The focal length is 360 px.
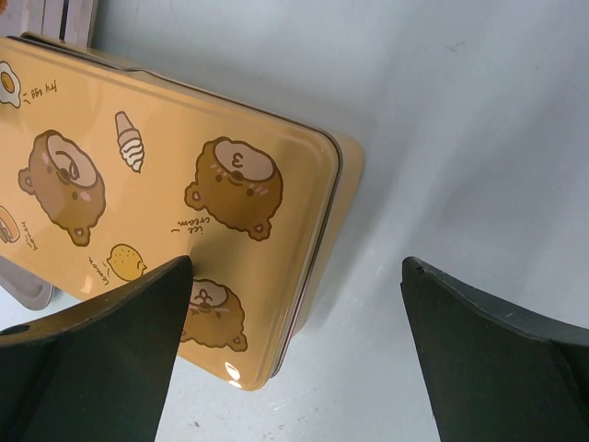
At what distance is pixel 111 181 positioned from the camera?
15.9 centimetres

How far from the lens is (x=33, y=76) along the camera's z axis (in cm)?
16.4

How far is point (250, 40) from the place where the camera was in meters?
0.197

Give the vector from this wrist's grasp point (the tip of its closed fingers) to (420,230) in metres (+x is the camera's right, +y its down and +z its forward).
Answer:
(0.058, -0.010, 0.017)

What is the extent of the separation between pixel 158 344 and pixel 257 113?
0.087 metres

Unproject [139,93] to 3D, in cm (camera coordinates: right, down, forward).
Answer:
(-6.4, -4.9, 14.6)

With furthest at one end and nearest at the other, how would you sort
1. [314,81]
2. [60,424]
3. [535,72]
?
1. [314,81]
2. [535,72]
3. [60,424]

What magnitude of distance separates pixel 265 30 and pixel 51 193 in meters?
0.136

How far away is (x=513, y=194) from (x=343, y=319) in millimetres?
99

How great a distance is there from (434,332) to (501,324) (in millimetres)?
37

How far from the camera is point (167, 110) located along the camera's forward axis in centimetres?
14.3

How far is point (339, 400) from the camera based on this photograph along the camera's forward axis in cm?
19.5

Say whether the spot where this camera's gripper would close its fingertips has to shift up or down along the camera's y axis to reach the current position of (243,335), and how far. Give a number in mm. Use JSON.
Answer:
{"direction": "down", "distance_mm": 33}

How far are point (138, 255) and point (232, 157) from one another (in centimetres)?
6.7

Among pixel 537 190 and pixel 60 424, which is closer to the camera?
pixel 60 424

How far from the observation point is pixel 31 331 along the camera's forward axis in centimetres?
7.3

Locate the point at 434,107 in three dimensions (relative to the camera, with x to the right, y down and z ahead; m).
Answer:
(0.061, -0.048, 0.161)

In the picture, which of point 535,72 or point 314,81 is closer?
point 535,72

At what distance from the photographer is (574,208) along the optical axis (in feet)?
0.468

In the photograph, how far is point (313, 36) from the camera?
182 millimetres

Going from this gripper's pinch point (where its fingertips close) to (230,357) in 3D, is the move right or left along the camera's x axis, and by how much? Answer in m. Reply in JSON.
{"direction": "left", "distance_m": 0.028}

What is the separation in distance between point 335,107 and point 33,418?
163mm

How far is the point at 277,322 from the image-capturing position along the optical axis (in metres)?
0.143

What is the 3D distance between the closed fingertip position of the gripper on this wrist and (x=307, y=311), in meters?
0.055

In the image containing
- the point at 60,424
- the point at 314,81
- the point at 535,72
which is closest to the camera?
the point at 60,424

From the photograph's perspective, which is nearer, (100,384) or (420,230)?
(100,384)

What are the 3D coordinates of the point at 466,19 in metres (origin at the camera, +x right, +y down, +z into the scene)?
(0.071, -0.082, 0.152)
